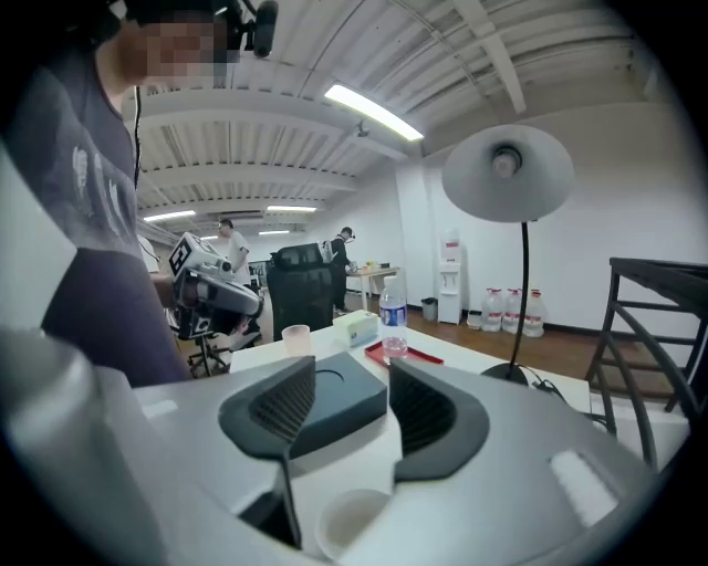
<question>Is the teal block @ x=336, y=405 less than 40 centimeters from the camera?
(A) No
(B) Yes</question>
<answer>B</answer>
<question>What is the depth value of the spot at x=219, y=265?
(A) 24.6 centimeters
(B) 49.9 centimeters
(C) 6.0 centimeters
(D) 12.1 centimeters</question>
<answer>A</answer>
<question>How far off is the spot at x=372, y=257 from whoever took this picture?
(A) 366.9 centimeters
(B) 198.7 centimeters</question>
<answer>A</answer>
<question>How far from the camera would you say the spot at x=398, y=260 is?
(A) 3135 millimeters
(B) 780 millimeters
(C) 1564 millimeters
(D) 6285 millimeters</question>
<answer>A</answer>
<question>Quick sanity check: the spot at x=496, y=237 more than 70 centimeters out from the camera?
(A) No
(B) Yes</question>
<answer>B</answer>
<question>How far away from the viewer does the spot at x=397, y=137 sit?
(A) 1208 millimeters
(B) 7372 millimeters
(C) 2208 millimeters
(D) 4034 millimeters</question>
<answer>C</answer>
